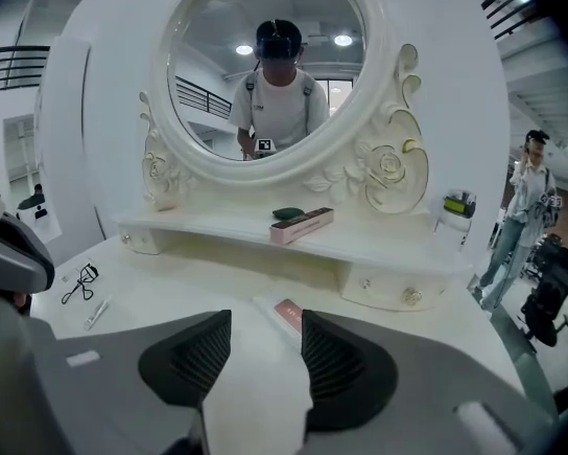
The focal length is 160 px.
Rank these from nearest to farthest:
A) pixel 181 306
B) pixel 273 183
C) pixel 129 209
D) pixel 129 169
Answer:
pixel 181 306
pixel 273 183
pixel 129 209
pixel 129 169

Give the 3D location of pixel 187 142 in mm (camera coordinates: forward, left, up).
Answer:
(281, 204, 187)

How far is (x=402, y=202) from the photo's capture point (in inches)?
9.59

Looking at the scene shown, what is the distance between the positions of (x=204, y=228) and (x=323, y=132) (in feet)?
0.805

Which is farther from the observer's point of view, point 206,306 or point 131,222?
point 131,222

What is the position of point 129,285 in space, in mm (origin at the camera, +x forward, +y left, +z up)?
(195, 273, -103)

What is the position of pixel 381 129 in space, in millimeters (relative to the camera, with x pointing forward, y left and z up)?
(213, -158, 155)

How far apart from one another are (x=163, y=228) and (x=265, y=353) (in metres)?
0.261

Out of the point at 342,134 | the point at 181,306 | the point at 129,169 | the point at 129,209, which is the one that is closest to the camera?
the point at 181,306

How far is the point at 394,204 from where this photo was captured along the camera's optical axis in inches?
9.78

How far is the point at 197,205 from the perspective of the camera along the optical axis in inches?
13.26

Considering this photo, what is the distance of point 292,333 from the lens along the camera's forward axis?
0.161 metres

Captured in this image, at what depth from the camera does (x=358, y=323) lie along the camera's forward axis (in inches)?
2.72

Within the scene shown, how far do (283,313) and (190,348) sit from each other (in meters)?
0.145

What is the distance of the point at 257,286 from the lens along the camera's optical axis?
239mm

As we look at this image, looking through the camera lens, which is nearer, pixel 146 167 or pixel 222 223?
pixel 222 223

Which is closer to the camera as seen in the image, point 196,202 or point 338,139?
point 338,139

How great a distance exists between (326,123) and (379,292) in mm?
267

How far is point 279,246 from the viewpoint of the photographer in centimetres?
20.1

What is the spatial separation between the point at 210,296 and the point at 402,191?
0.352 meters

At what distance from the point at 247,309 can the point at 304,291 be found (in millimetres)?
90

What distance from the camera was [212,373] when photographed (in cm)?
6.6

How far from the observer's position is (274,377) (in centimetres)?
11.8
